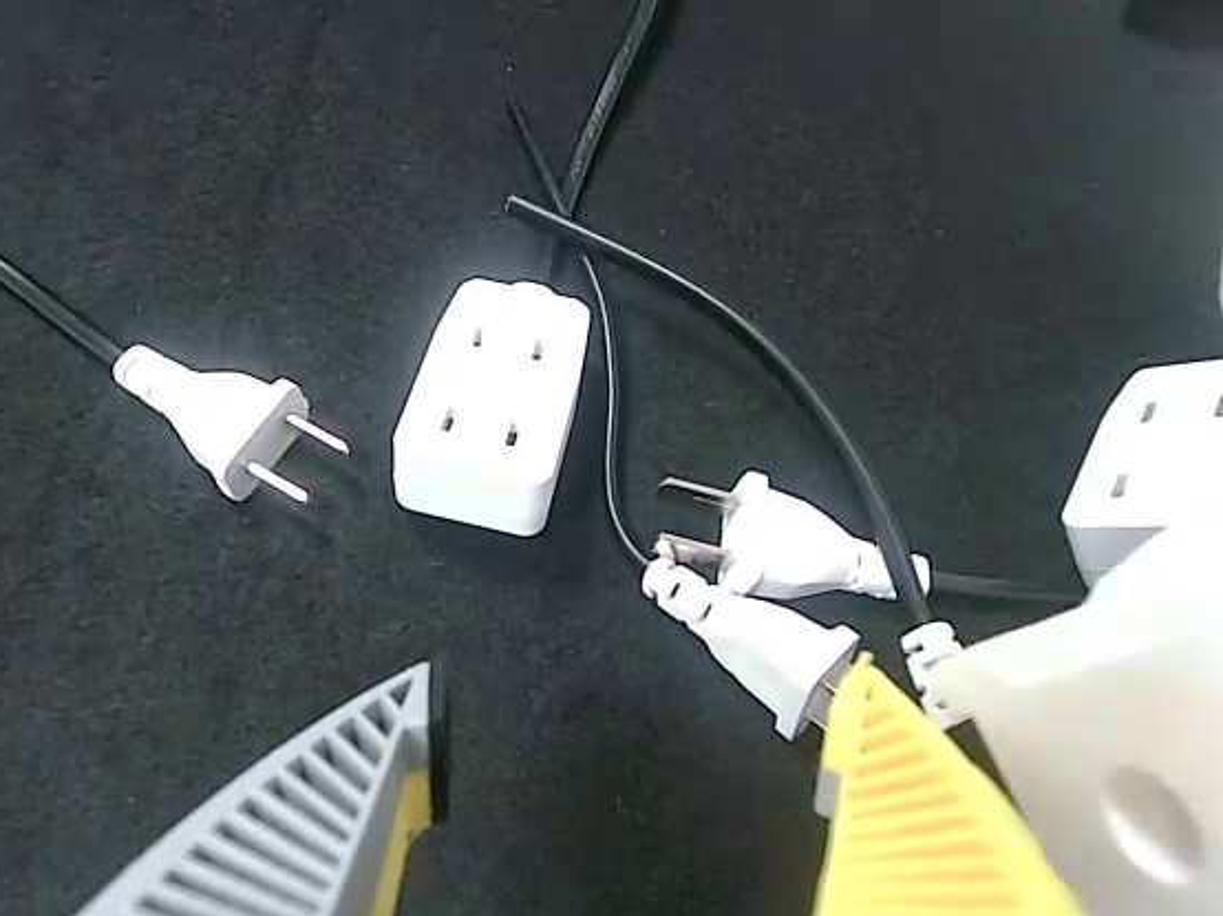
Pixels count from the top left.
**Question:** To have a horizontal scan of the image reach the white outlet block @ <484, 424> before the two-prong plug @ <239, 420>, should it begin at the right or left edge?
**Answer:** right

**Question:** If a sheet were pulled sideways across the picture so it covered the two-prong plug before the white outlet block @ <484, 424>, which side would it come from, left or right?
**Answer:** left

